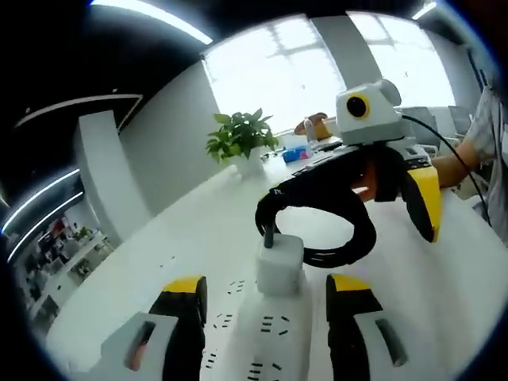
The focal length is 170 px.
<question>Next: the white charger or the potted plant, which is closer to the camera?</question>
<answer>the white charger</answer>
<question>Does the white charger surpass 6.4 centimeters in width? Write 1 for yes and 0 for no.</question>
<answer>0</answer>
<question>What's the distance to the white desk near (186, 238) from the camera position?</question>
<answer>40.4 centimeters</answer>
